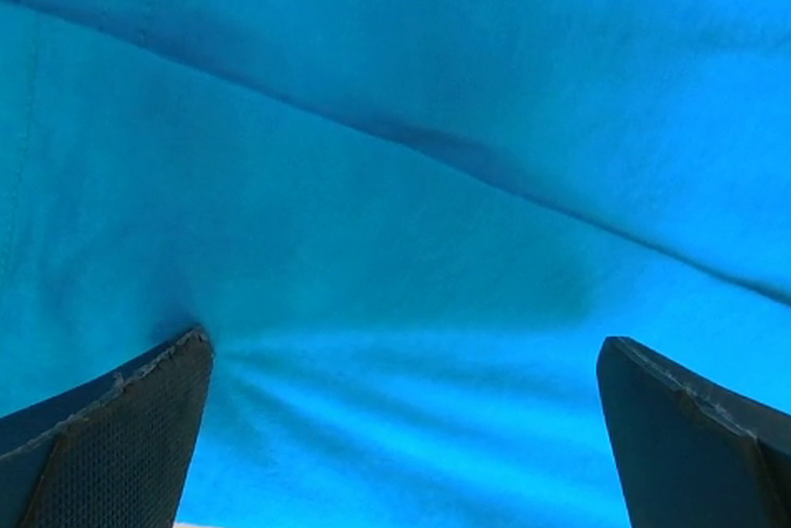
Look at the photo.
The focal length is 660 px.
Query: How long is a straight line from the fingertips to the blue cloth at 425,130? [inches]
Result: 1.9
